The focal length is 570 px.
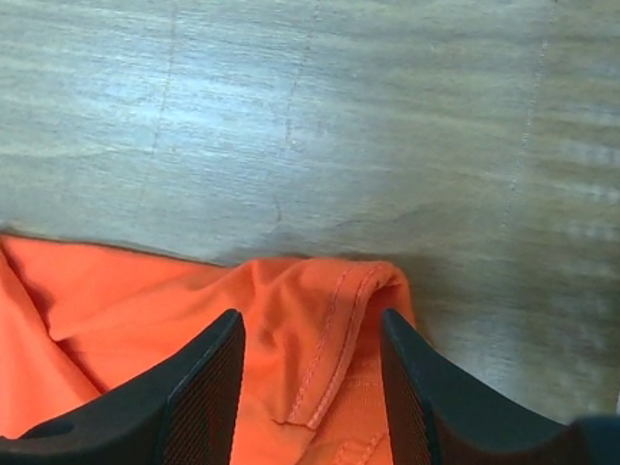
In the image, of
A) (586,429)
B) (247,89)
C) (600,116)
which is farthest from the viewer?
(247,89)

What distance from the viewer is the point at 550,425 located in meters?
0.076

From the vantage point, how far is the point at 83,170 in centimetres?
20.9

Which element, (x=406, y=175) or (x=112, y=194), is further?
(x=112, y=194)

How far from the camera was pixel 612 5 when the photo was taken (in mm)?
156

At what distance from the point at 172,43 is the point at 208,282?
0.080 m

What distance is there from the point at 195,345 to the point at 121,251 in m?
0.098

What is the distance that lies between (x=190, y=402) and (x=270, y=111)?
0.117 meters

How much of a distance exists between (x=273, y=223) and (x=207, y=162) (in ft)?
0.101

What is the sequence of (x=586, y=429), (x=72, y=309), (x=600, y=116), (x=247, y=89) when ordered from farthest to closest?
1. (x=72, y=309)
2. (x=247, y=89)
3. (x=600, y=116)
4. (x=586, y=429)

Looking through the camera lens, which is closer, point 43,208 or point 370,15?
point 370,15

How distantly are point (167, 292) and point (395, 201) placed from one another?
0.272 ft

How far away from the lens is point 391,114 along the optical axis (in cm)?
17.7

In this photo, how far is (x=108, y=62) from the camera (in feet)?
0.653

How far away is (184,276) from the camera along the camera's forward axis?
7.79 inches

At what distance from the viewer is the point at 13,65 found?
0.209m

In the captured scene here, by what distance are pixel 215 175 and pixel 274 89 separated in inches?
1.39

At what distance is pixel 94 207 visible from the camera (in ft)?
0.690

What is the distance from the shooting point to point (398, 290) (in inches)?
6.85

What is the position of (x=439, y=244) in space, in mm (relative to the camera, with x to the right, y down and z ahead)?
(41, 4, 180)

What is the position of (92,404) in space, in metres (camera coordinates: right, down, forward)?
(-0.034, 0.027, 0.089)

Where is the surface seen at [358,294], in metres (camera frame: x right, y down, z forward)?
(0.014, 0.019, 0.168)
